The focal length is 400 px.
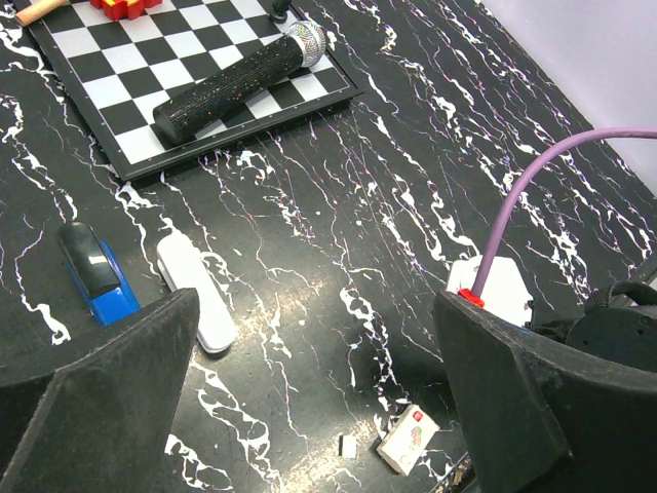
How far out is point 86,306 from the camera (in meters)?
0.35

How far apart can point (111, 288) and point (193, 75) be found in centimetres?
26.5

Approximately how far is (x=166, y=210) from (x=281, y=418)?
9.01 inches

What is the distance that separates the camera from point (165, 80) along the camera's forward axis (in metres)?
0.44

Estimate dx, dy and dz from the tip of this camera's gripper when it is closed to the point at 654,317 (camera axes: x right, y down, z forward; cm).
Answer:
(16.6, 1.5, 4.7)

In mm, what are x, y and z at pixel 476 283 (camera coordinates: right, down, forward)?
(104, 23, 269)

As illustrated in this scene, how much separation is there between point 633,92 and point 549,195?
0.25 meters

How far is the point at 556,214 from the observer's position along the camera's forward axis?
0.57 meters

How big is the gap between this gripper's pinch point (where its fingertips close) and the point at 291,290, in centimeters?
26.0

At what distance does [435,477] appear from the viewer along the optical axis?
37.6cm

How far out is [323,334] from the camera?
39.9cm

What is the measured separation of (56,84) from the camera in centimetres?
42.0

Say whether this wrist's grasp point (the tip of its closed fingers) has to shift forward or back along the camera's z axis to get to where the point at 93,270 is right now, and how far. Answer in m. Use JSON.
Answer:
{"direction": "forward", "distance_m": 0.162}

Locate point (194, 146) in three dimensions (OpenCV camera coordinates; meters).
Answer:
(-0.131, -0.107, 0.416)

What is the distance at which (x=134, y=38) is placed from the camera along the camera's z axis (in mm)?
447

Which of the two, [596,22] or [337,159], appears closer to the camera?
[337,159]

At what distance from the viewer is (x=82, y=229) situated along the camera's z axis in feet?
1.04

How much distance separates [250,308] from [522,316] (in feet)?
0.77

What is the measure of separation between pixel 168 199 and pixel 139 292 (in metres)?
0.10

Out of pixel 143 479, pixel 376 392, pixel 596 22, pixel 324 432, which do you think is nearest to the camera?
pixel 143 479

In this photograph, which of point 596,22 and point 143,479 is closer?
point 143,479

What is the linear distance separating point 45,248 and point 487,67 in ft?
2.20

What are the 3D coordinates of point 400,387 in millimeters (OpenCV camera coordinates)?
(80, 138, 400)

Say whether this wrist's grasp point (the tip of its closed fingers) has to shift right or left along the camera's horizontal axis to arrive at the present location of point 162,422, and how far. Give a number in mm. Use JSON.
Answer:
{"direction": "left", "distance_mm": 45}

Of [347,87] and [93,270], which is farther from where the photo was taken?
[347,87]

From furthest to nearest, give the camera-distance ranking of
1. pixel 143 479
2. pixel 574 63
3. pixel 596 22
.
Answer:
pixel 574 63
pixel 596 22
pixel 143 479

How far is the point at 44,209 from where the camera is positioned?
36.8 cm
